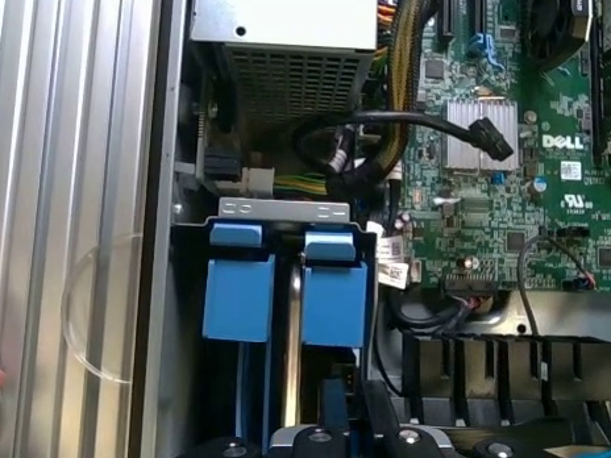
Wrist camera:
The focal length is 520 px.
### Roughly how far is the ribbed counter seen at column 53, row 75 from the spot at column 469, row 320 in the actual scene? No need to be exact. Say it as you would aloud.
three hundred twelve millimetres

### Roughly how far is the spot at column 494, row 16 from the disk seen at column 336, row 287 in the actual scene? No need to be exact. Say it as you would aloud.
two hundred forty-two millimetres

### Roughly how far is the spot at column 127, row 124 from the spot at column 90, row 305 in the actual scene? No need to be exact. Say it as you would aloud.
one hundred nineteen millimetres

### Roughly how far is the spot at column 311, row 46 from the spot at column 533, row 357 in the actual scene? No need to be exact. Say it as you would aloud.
one hundred seventy-one millimetres

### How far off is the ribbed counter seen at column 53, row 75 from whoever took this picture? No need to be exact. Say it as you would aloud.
three hundred thirty-eight millimetres

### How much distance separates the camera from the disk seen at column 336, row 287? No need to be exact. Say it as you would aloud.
one hundred seventy-four millimetres

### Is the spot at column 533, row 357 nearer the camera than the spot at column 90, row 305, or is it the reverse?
the spot at column 533, row 357

